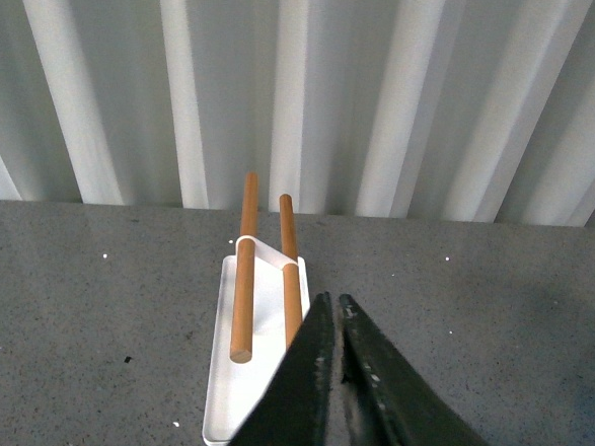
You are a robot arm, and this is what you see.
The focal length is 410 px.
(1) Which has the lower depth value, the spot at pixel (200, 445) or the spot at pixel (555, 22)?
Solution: The spot at pixel (200, 445) is the nearer one.
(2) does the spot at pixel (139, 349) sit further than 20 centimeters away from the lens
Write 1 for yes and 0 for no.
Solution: 1
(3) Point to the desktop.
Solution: (495, 319)
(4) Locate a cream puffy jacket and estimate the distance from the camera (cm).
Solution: This image doesn't seem to have a cream puffy jacket in it.
